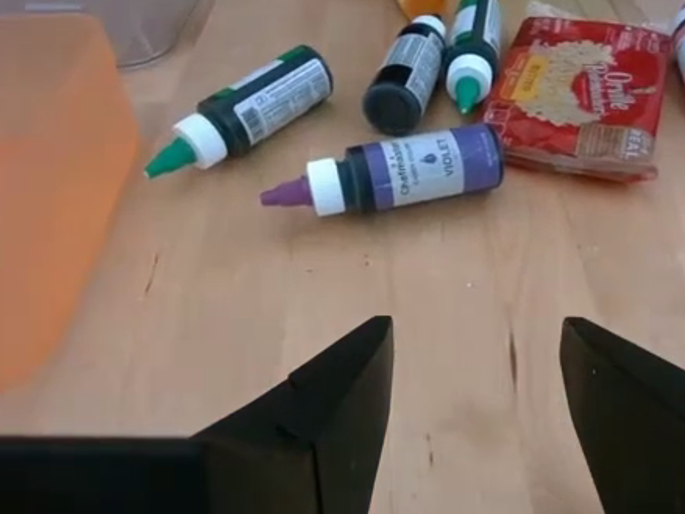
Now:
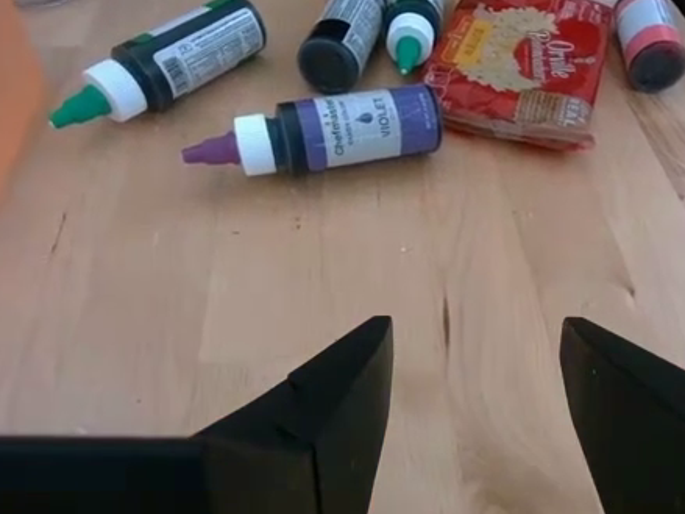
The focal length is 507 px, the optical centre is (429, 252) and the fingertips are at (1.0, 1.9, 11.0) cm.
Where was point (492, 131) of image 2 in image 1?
[553, 166]
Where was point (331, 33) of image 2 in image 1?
[394, 78]
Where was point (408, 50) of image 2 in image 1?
[467, 90]
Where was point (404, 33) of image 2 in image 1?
[463, 74]
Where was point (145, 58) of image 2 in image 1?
[226, 110]
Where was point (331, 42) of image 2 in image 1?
[395, 87]
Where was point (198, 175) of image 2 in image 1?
[275, 217]
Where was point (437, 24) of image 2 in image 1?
[495, 63]
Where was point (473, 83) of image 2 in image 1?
[532, 119]
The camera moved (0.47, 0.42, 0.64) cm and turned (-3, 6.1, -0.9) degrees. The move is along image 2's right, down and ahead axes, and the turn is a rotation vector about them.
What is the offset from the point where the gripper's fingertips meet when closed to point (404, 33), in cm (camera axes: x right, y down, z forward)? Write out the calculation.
In image 1: (463, 74)
Lens distortion: small, but the point shifts too little to triangulate reliably
Estimated depth ≈ 29.1 cm
Right of the camera = (x - centre x) · depth / focal length = (404 - 429) · 29.1 / 507 = -1.4 cm
Down from the camera = (y - centre y) · depth / focal length = (33 - 252) · 29.1 / 507 = -12.6 cm
From the fingertips = (right, down, depth) - fingertips = (-1.4, -12.6, 29.1) - (1.0, 1.9, 11.0) = (-2.4, -14.5, 18.1) cm
Between the fingers? no
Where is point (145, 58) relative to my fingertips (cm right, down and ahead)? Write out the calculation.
In image 1: (226, 110)
Lens distortion: small, but the point shifts too little to triangulate reliably
Estimated depth ≈ 24.9 cm
Right of the camera ≈ -14.1 cm
Down from the camera ≈ -9.6 cm
From the fingertips = (right, down, depth) - fingertips = (-14.1, -9.6, 24.9) - (1.0, 1.9, 11.0) = (-15.1, -11.5, 13.9) cm
Between the fingers? no
